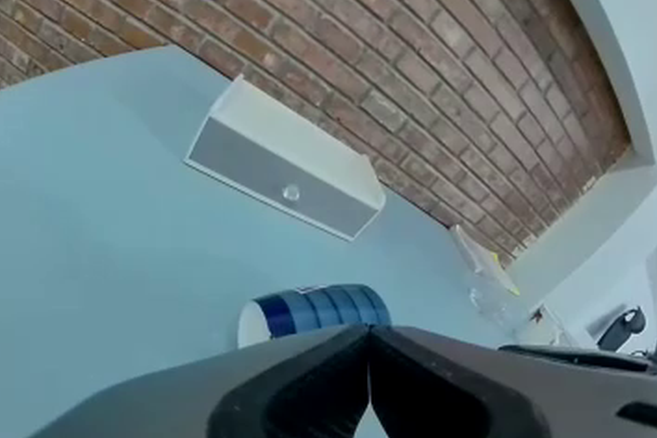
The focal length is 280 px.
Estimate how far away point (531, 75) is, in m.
0.619
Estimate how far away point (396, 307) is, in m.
0.349
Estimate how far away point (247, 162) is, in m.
0.294
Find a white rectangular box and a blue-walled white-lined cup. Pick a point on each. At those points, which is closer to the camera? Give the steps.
White rectangular box: pixel (251, 143), depth ≈ 28.3 cm
Blue-walled white-lined cup: pixel (288, 312), depth ≈ 15.9 cm
Depths: 15.9 < 28.3
Closer: blue-walled white-lined cup
